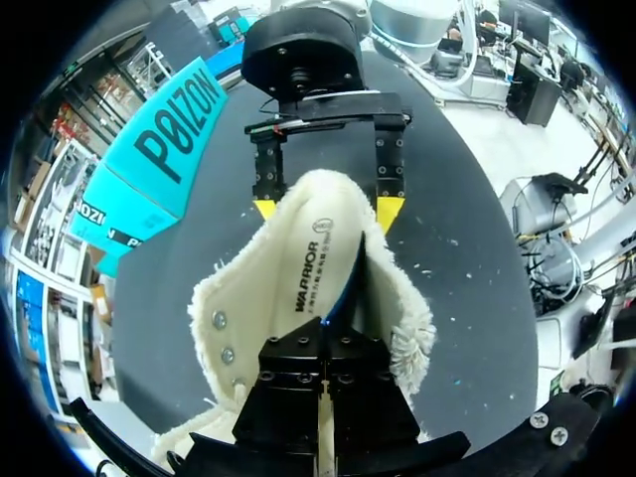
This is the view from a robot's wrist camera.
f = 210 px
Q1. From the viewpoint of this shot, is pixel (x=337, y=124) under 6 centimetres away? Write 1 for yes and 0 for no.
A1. 0

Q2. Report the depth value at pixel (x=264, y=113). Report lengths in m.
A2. 0.30 metres

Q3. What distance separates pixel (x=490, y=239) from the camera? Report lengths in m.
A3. 0.14 metres

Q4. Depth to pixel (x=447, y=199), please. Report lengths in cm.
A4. 17 centimetres

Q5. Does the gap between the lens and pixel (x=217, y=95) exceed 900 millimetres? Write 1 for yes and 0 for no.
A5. 0

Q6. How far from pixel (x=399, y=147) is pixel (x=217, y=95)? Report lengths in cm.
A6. 48 centimetres

